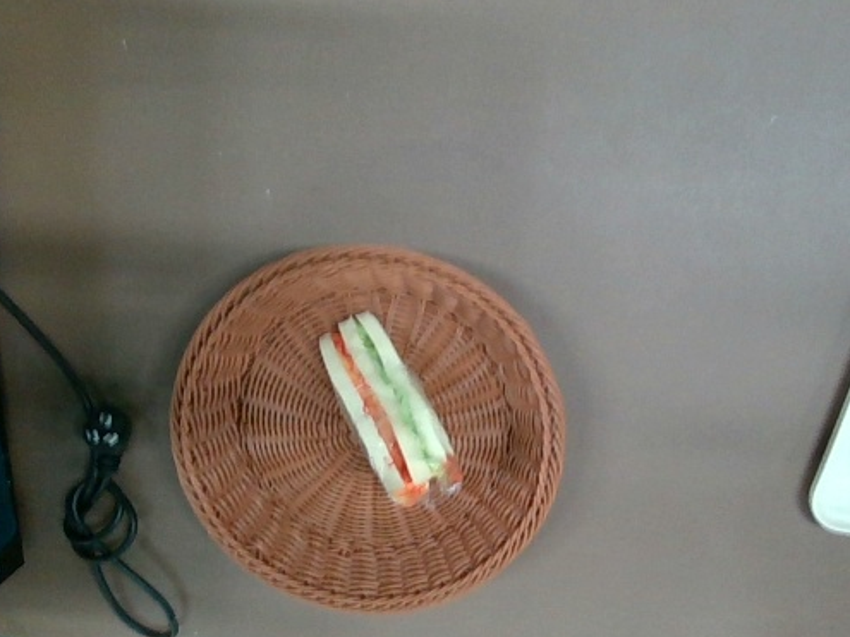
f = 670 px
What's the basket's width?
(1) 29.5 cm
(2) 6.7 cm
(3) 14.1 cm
(1)
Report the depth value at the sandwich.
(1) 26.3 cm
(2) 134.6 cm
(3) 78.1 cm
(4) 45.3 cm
(4)
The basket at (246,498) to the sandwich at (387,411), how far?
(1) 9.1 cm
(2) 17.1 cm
(2)
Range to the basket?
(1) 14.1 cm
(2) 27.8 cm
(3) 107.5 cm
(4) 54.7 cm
(4)
